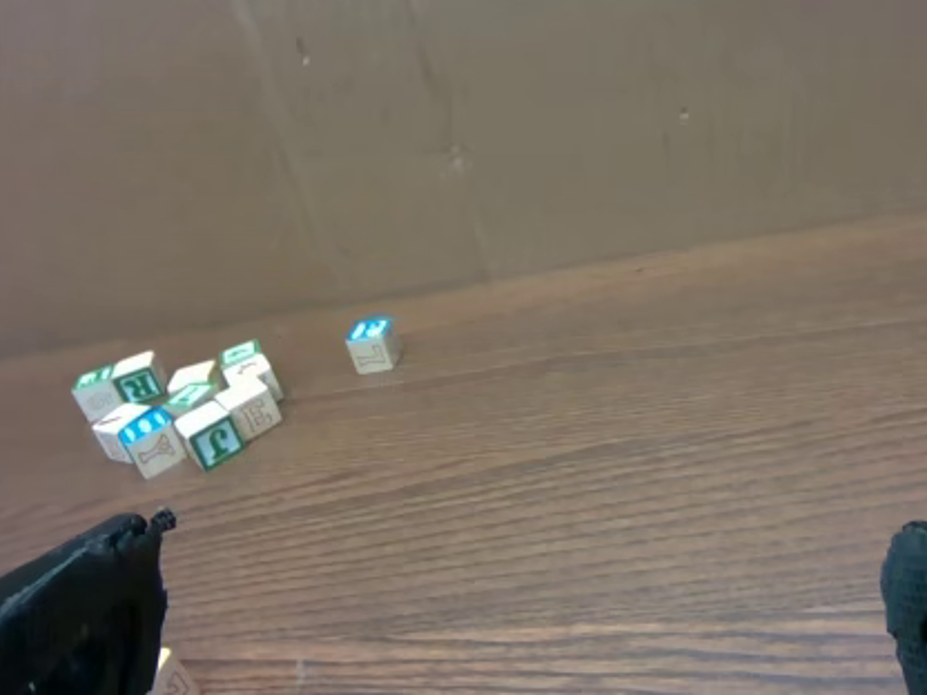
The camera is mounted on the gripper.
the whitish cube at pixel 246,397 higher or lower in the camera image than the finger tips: higher
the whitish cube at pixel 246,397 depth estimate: 49.4 centimetres
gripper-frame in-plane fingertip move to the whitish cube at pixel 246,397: left by 20.3 centimetres, then down by 20.0 centimetres
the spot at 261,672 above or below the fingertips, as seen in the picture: below
